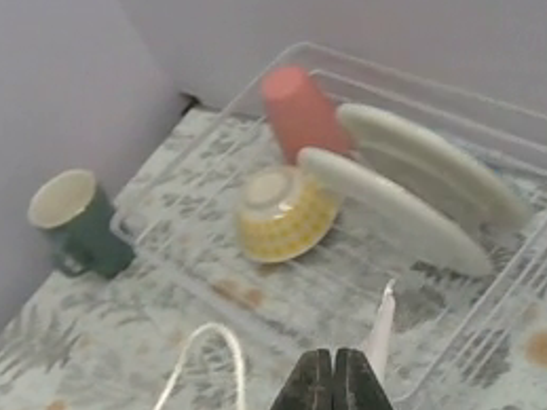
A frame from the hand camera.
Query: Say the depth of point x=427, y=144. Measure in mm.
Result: 665 mm
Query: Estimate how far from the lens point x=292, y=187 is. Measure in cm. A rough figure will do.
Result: 87 cm
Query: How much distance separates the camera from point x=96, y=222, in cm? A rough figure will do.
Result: 93 cm
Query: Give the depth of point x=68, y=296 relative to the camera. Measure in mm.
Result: 999 mm
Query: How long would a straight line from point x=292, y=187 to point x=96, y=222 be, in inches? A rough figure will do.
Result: 9 in
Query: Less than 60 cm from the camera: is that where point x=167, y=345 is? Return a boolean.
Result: False
